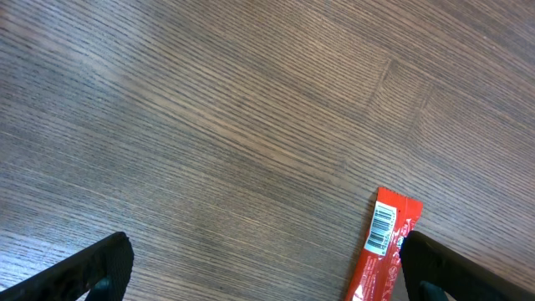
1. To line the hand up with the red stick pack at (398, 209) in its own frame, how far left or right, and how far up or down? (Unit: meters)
right: 0.088 meters, down: 0.043 meters
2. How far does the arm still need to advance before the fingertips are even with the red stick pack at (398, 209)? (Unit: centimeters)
7.6 centimeters
